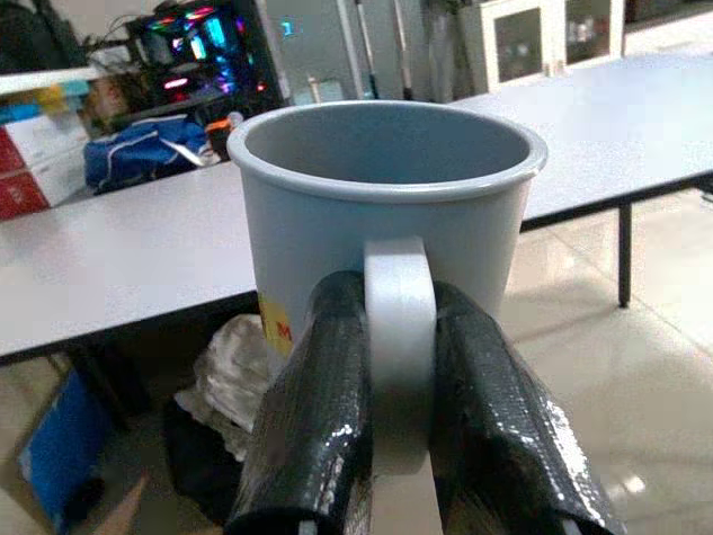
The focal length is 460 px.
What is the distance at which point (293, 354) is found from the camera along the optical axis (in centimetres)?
6.9

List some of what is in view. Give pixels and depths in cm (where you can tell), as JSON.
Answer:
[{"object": "tabletop", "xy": [98, 268]}, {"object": "blue bag", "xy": [136, 155], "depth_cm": 106.6}]

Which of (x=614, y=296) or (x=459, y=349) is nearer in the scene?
(x=459, y=349)

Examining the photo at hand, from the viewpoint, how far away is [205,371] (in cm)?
101.1

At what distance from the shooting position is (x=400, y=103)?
0.143 meters

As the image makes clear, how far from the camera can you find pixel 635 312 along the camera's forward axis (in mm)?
1257

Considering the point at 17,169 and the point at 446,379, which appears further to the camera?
the point at 17,169

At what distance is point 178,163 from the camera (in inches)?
43.39

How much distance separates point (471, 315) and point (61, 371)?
4.505ft

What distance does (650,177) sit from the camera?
17.49 inches

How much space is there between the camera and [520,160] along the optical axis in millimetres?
116

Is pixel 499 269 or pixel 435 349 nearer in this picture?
pixel 435 349

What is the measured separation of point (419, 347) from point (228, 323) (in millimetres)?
1030

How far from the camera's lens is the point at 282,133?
0.436 feet

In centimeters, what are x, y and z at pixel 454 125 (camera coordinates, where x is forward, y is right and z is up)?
(13.8, 3.0, 4.3)

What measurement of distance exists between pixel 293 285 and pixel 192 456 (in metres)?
0.959

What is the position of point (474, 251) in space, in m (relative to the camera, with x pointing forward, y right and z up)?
(0.099, 0.026, 0.003)

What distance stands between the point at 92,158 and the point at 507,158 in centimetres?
121.7
